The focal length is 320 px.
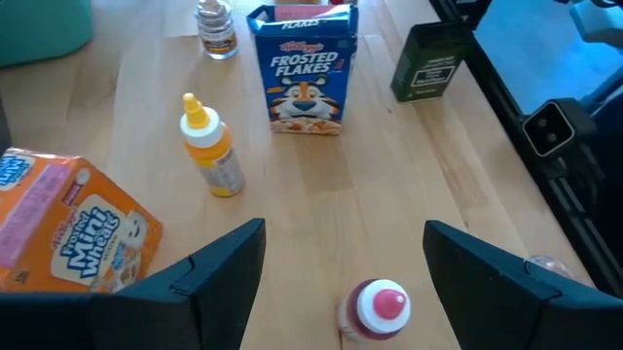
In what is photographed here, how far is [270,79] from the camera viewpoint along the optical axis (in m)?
0.27

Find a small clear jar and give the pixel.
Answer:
(216, 23)

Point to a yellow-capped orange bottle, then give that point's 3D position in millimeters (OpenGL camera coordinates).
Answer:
(210,146), at (-75, 23, -227)

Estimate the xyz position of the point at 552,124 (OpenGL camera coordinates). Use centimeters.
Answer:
(23.2, 5.2, -30.3)

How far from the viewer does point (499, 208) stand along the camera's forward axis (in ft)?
1.00

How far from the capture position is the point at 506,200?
12.24 inches

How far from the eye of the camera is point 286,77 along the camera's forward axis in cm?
26.6

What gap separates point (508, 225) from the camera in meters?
0.30

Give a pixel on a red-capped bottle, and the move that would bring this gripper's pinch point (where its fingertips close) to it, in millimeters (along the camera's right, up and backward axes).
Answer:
(378, 310), offset (24, -51, -56)

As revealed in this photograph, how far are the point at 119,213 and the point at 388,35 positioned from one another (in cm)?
37.7

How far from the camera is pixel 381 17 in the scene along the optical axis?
0.43 metres

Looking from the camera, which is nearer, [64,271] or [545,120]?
[64,271]

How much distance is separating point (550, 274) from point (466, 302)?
2.1 centimetres

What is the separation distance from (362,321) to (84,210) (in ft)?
0.57

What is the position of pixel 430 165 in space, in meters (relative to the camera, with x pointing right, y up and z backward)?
(0.120, 0.013, -0.325)

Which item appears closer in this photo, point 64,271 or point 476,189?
point 64,271

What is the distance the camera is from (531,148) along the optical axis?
329mm

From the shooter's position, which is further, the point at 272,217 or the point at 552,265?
the point at 272,217

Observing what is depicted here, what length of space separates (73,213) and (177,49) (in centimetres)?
27.8

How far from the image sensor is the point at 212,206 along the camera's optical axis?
29.2cm

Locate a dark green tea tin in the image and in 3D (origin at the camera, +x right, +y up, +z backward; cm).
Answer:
[434, 59], at (11.9, 11.8, -31.1)
